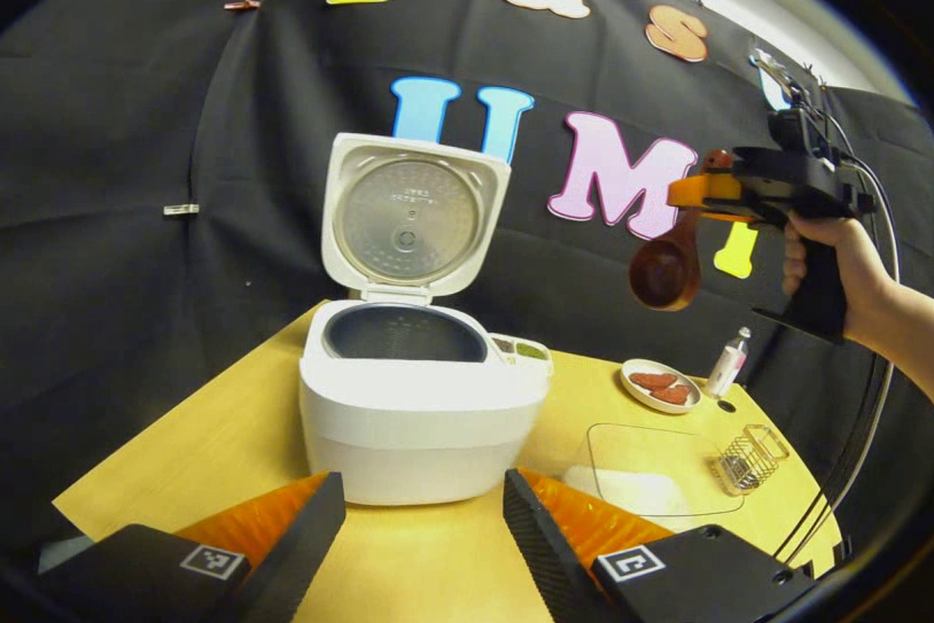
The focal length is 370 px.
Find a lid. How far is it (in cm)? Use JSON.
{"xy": [414, 191], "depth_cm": 47.4}
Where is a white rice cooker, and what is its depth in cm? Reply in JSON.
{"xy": [425, 388], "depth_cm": 29.5}
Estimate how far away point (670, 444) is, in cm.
38.8
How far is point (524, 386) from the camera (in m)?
0.314
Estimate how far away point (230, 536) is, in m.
0.083
